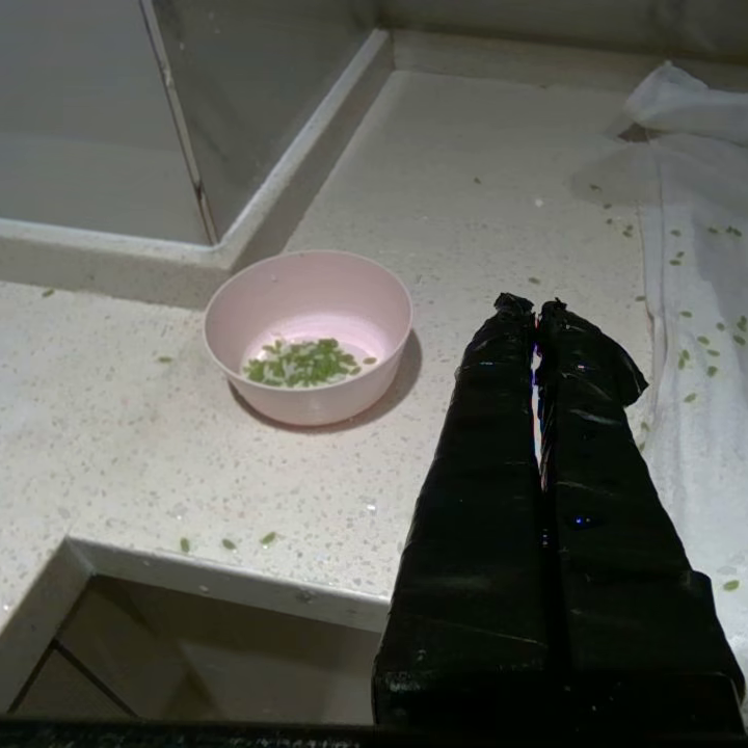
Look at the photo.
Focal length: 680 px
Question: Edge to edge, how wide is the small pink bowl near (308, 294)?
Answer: Close to 0.118 m.

